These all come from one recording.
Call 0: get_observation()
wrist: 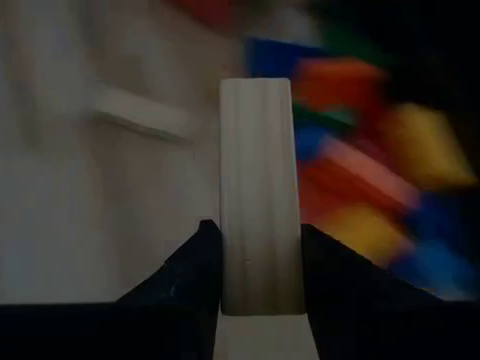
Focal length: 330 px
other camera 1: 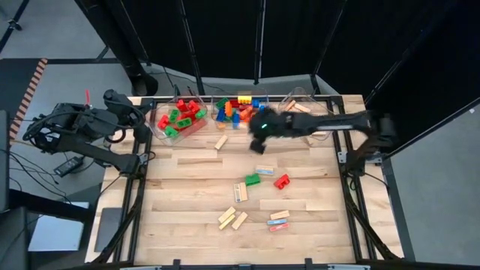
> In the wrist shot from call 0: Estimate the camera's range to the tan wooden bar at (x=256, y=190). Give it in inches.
3.9 inches or so.
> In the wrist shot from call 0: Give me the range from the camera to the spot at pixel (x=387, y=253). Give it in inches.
Looks like 9.0 inches.
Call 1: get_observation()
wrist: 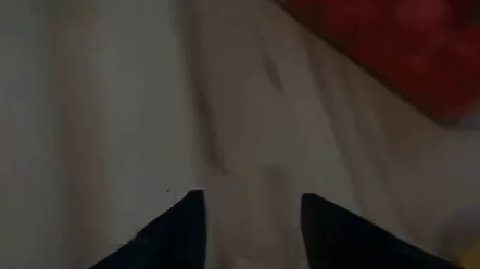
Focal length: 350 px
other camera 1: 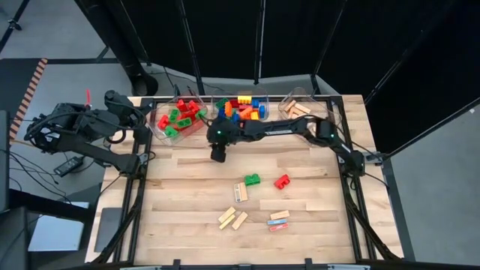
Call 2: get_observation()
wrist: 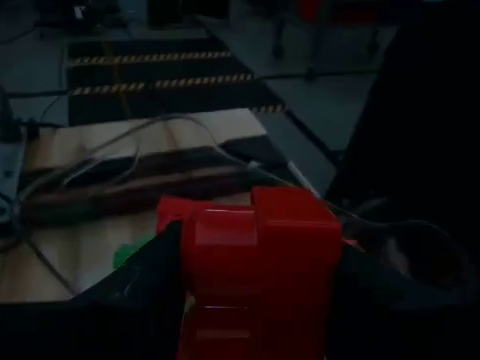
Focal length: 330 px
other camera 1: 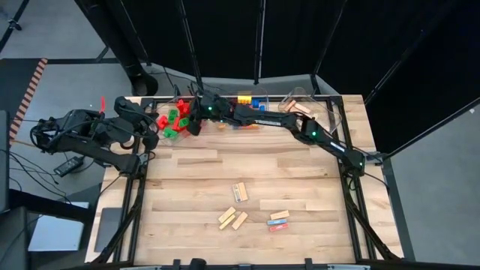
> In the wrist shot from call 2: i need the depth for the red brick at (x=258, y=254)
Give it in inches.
Around 3.2 inches.
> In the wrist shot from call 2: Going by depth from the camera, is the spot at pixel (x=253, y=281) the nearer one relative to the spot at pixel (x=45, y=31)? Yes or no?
yes
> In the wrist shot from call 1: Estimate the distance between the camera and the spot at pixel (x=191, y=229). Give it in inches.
3.1 inches or so.
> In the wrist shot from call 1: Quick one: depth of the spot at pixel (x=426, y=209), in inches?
The spot at pixel (x=426, y=209) sits about 7.1 inches away.
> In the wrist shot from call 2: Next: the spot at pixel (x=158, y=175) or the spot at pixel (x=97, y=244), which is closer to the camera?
The spot at pixel (x=97, y=244), by the look of it.
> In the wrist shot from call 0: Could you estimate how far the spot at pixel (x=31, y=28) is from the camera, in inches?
The depth is 10.9 inches.
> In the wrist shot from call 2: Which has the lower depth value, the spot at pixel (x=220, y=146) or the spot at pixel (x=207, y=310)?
The spot at pixel (x=207, y=310), I think.
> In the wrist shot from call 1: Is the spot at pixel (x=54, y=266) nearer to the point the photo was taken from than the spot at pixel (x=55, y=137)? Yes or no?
yes
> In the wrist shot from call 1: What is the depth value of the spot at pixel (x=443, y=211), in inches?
Approximately 7.1 inches.
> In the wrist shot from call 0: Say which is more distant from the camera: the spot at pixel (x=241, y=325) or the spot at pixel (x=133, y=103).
Looks like the spot at pixel (x=133, y=103).
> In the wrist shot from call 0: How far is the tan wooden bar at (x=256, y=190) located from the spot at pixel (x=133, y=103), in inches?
Roughly 8.5 inches in a straight line.
